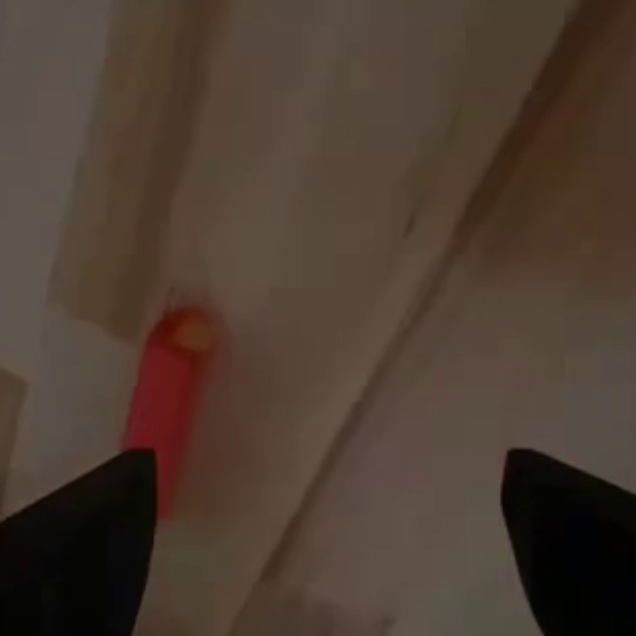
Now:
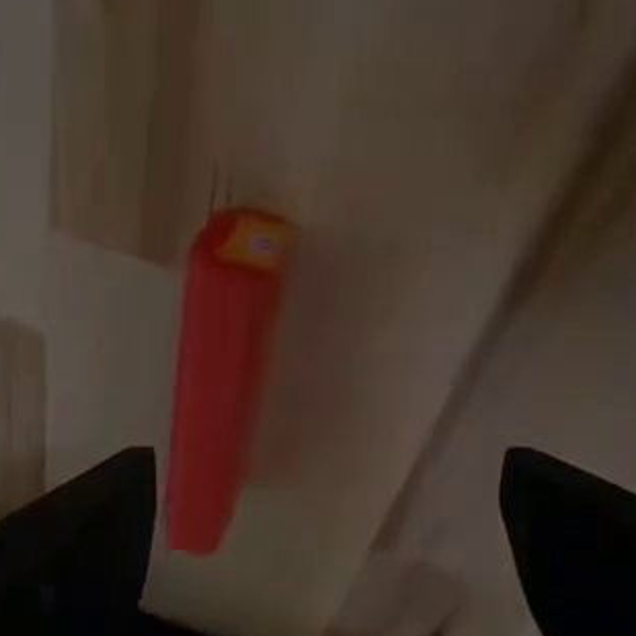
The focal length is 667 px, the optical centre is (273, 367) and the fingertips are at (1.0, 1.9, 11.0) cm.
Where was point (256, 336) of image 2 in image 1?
[189, 401]
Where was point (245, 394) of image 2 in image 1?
[176, 444]
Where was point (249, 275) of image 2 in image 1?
[188, 357]
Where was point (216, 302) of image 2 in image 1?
[162, 375]
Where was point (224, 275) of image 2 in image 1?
[170, 356]
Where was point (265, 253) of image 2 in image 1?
[202, 342]
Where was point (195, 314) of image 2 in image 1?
[148, 381]
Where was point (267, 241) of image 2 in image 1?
[204, 335]
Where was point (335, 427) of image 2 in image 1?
[240, 478]
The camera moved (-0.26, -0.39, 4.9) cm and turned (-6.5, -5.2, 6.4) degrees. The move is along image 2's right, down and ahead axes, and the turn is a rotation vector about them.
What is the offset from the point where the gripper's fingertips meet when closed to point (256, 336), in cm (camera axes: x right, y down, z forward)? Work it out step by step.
Match in image 1: (189, 401)
Lens distortion: small
Corrected for the turn = (189, 401) rotated by (6.5, 5.2, -6.4) degrees = (250, 331)
Shift in x = 250 - 256 = -6 px, too small to triangulate
Depth ≈ 11.7 cm
Right of the camera = (x - centre x) * depth / focal length = (256 - 273) * 11.7 / 667 = -0.3 cm
Down from the camera = (y - centre y) * depth / focal length = (336 - 367) * 11.7 / 667 = -0.5 cm
Offset = (right, down, depth) - fingertips = (-0.3, -0.5, 11.7) - (1.0, 1.9, 11.0) = (-1.3, -2.4, 0.7) cm
Between the fingers? no
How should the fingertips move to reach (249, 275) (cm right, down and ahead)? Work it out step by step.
Match in image 1: (188, 357)
Lens distortion: small
Corrected for the turn = (188, 357) rotated by (6.5, 5.2, -6.4) degrees = (244, 288)
Shift in y = 288 - 275 = 13 px
Pixels from centre = 288 - 367 = -79 px
Depth = (focal length * move down - pixels from centre * move ahead) / shift = (667 * (-0.39) - (-79) * 4.9) / 13 = (-260.13 - (-387.1)) / 13 = 126.97 / 13 = 9.8 cm
Right of the camera = (x - centre x) * depth / focal length = (249 - 273) * 9.8 / 667 = -0.4 cm
Down from the camera = (y - centre y) * depth / focal length = (275 - 367) * 9.8 / 667 = -1.4 cm
Offset = (right, down, depth) - fingertips = (-0.4, -1.4, 9.8) - (1.0, 1.9, 11.0) = (-1.4, -3.3, -1.2) cm
Between the fingers? no
